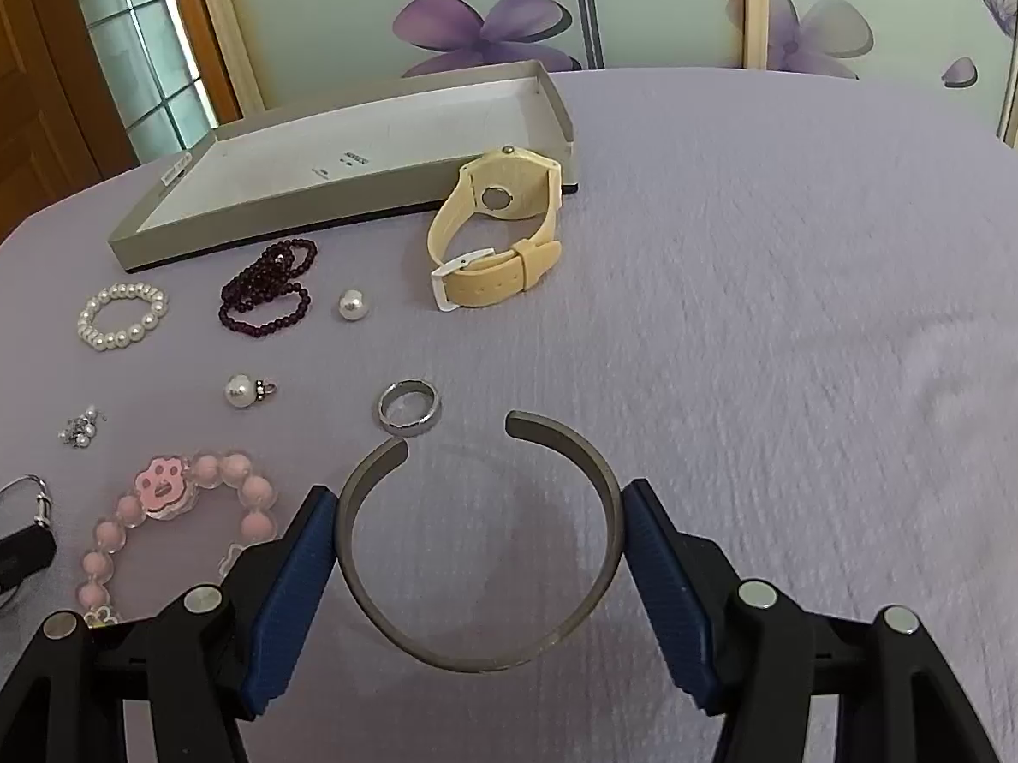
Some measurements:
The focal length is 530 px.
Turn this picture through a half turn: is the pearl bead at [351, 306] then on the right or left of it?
Right.
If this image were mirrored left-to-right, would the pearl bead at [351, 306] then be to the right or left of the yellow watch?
Right.
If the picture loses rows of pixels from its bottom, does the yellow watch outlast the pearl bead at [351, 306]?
Yes.
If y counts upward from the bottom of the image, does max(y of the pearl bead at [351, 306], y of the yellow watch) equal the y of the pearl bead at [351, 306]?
No.
